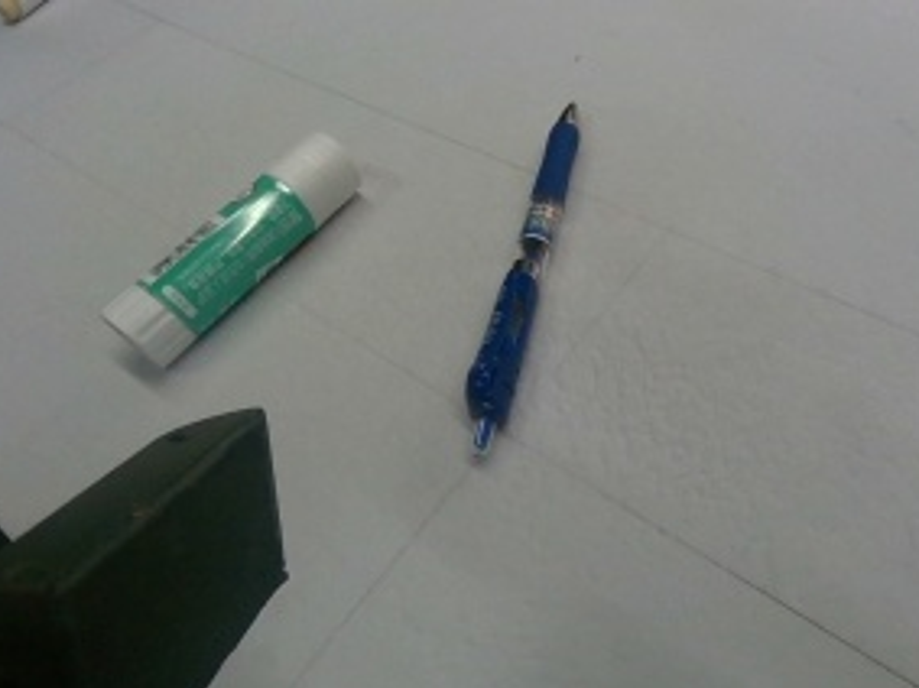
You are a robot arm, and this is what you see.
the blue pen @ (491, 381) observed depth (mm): 202
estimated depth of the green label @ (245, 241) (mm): 234
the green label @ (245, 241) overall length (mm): 56
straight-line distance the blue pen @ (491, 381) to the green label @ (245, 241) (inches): 4
